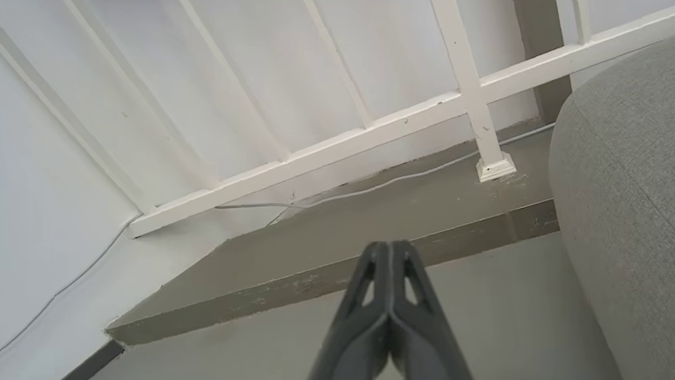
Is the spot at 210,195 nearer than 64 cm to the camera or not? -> No.
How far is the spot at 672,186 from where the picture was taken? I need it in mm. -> 254 mm.
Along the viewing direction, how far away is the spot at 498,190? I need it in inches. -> 29.8 in.
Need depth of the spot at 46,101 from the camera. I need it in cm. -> 88.3 cm.
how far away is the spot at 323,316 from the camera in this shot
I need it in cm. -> 81.4 cm.
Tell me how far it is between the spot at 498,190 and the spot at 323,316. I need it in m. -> 0.424 m.
